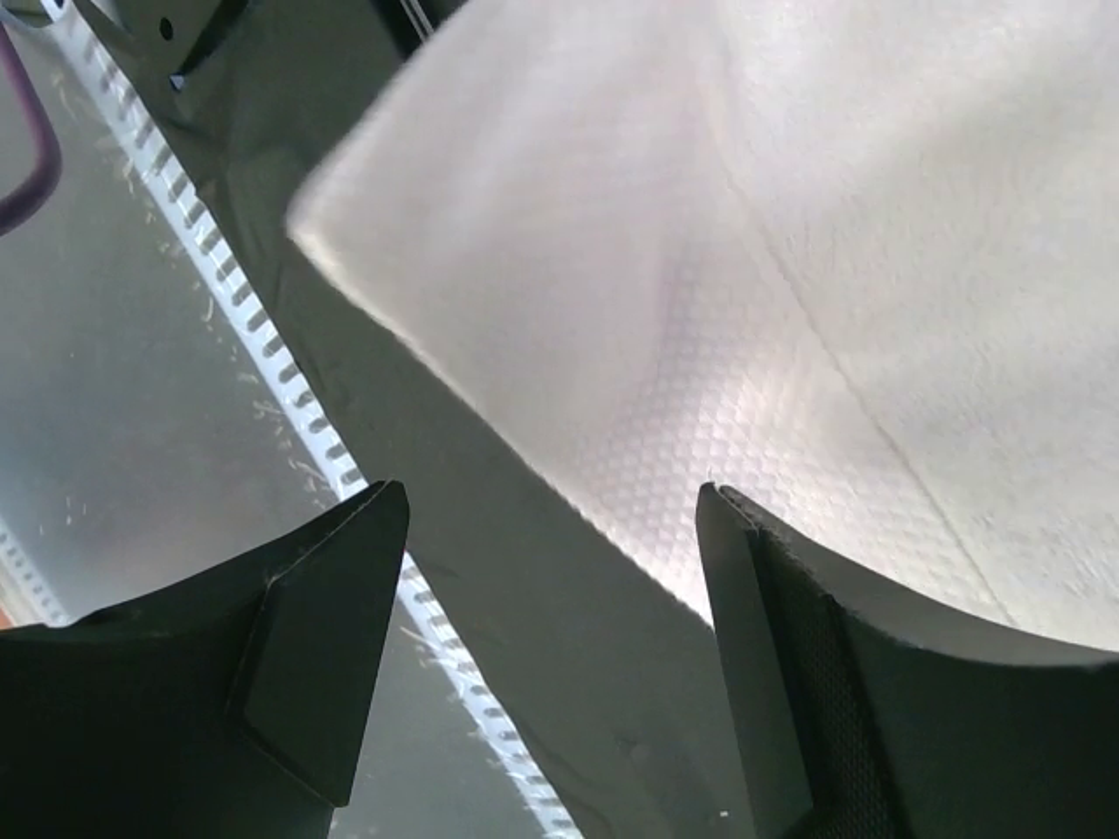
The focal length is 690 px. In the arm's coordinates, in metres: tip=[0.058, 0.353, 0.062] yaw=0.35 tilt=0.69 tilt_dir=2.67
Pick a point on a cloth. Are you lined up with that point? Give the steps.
Cloth: pixel (787, 252)
Where the gripper would land if lowered vertically: (636, 428)
Offset right in the picture ≈ 0.034 m
Offset up in the picture ≈ 0.049 m
Picture right, in the arm's axes = (cos(yaw), sin(yaw)) = (cos(0.35), sin(0.35)) = (0.939, 0.343)
Picture up, in the arm's axes = (-sin(yaw), cos(yaw)) = (-0.343, 0.939)
Move = offset right × picture right + offset up × picture up = 0.034 × (0.939, 0.343) + 0.049 × (-0.343, 0.939) = (0.015, 0.058) m
New position = tip + move = (0.058, 0.353) + (0.015, 0.058) = (0.073, 0.411) m
Distance to move = √(0.015² + 0.058²) = 0.060 m
Lined up (within 0.02 m)? 0.060 ≥ 0.02, so no
